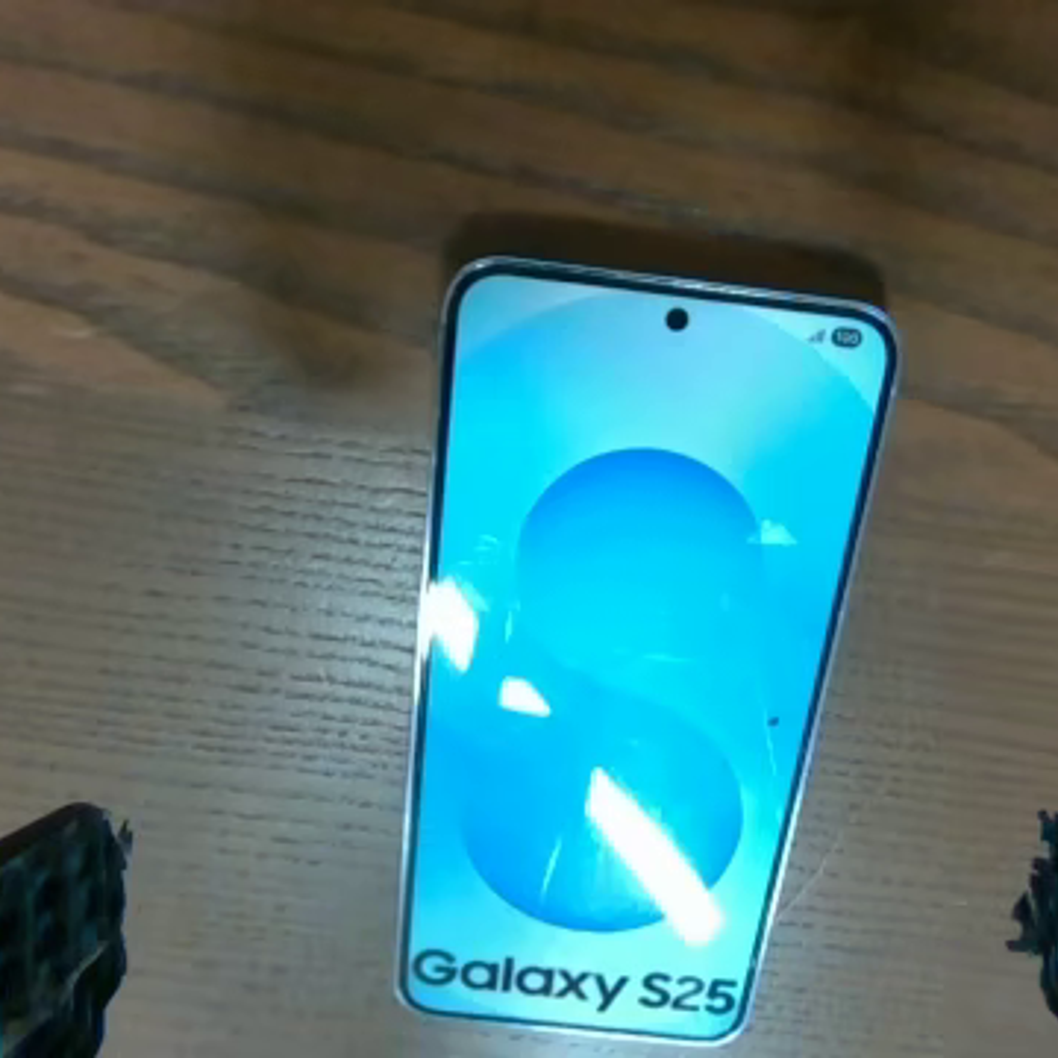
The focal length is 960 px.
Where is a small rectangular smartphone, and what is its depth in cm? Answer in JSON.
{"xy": [662, 407], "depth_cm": 14.7}
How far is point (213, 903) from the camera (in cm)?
18.7
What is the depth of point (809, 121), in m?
0.143
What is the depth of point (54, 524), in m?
0.161
